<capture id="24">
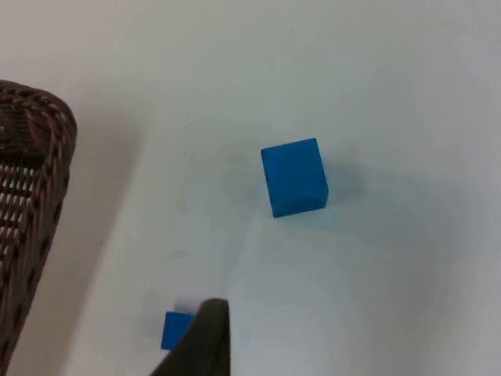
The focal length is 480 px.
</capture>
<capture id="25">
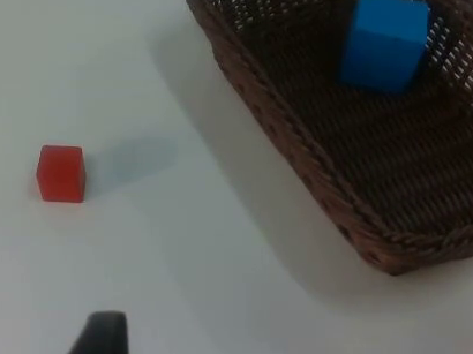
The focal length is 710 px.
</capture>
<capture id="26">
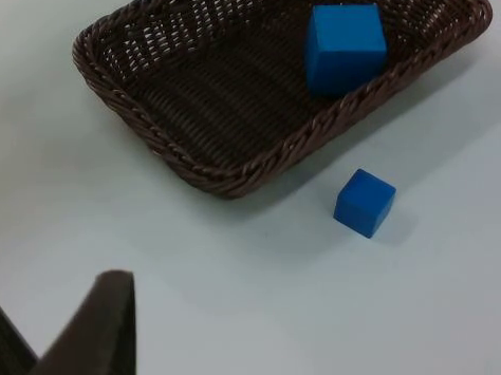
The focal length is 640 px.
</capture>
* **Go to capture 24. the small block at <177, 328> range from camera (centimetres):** 39.1
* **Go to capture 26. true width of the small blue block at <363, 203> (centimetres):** 3.5
